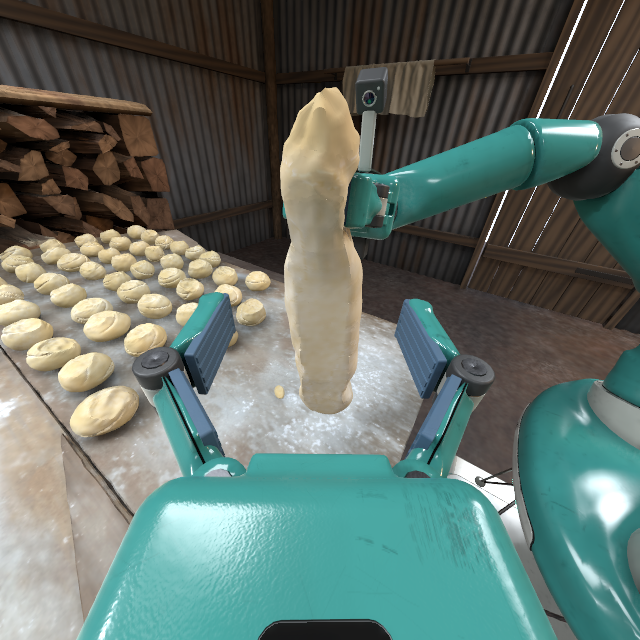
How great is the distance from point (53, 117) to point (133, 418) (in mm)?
1028

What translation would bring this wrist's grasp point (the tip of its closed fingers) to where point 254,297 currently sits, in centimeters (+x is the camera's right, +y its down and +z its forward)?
(-14.0, -4.8, 42.5)

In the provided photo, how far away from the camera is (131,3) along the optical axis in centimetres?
147.7

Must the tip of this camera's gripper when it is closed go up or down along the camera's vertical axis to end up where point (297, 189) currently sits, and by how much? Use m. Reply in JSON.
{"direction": "up", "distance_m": 0.058}

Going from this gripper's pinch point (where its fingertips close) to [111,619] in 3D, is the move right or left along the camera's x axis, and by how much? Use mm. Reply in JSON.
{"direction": "left", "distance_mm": 27}

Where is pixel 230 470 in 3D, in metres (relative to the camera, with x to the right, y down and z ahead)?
(-0.022, 0.037, 0.064)

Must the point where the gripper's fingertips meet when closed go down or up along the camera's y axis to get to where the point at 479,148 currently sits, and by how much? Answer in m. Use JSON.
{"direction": "up", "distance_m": 0.204}

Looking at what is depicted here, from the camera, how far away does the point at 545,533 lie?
1.098 ft

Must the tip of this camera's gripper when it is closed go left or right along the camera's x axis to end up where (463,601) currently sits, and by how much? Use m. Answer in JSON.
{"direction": "right", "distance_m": 0.023}

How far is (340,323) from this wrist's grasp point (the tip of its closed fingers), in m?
0.05

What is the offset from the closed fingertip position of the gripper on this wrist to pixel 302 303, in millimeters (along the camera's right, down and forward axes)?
(-10, -10, 38)

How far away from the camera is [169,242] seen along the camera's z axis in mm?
751

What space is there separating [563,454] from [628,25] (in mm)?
2179

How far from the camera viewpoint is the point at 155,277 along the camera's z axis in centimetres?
61.6

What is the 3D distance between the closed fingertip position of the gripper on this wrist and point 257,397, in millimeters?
251

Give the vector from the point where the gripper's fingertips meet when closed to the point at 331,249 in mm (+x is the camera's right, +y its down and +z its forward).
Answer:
(8, -38, 6)

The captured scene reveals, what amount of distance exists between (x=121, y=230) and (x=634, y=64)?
2598mm

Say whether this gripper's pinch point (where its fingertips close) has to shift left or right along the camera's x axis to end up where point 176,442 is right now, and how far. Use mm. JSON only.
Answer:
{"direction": "left", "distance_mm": 41}

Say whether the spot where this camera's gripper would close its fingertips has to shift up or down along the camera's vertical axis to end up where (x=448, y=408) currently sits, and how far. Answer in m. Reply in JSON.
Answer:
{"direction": "down", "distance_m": 0.029}

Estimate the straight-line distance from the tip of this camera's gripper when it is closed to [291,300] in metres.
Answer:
0.04
